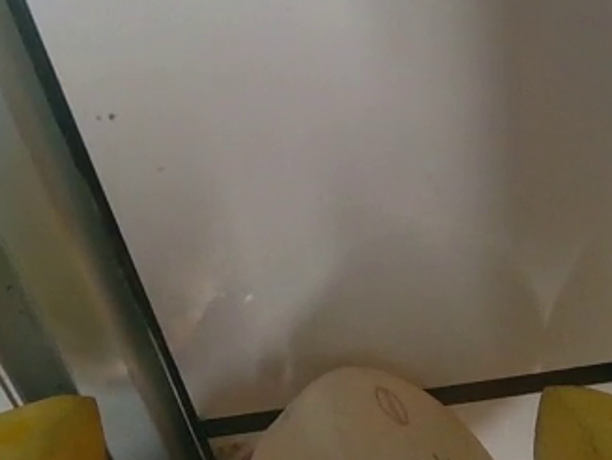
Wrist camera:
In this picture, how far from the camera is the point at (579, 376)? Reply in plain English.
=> In camera coordinates, the point at (579, 376) has a depth of 4.0 in.
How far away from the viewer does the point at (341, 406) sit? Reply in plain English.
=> The scene depth at the point at (341, 406) is 3.5 in.
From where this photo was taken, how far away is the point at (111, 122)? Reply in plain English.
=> The point at (111, 122) is at a depth of 3.1 in.
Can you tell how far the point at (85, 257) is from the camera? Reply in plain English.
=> Relative to the camera, the point at (85, 257) sits at a depth of 3.6 in.
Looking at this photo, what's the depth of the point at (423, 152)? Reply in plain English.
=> From the lens, the point at (423, 152) is about 3.2 in away.
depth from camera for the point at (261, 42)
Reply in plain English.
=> The point at (261, 42) appears at a camera distance of 2.9 in.
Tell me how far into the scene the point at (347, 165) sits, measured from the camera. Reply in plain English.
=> In camera coordinates, the point at (347, 165) has a depth of 3.3 in.
